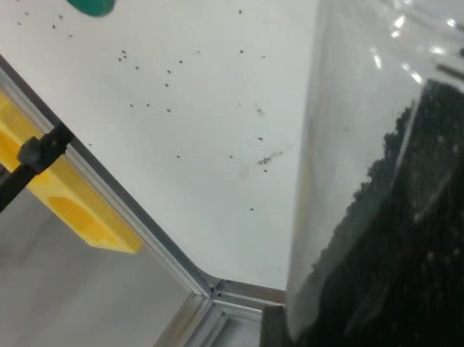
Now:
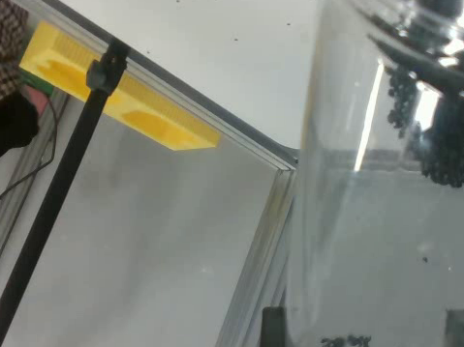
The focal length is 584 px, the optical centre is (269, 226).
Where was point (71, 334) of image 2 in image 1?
out of view
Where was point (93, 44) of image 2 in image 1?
[39, 123]
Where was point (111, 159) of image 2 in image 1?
[25, 240]
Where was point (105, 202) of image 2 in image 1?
[2, 281]
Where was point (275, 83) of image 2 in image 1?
[206, 207]
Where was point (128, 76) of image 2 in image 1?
[64, 162]
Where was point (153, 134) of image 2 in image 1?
[74, 225]
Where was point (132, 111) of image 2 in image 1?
[58, 196]
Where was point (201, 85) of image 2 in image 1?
[134, 189]
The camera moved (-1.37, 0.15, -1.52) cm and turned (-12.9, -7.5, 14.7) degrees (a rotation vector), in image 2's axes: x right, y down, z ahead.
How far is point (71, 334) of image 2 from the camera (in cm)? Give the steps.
In image 1: out of view, so can't triangulate
Depth by eye ~ 145.3 cm
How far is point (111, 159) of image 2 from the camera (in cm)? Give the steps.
In image 1: (25, 240)
Lens distortion: small
Corrected for the turn = (25, 240) rotated by (12.9, 7.5, -14.7) degrees = (103, 161)
Disparity in x = 103 - 111 = -8 px, too small to triangulate
Depth by eye ~ 167.0 cm
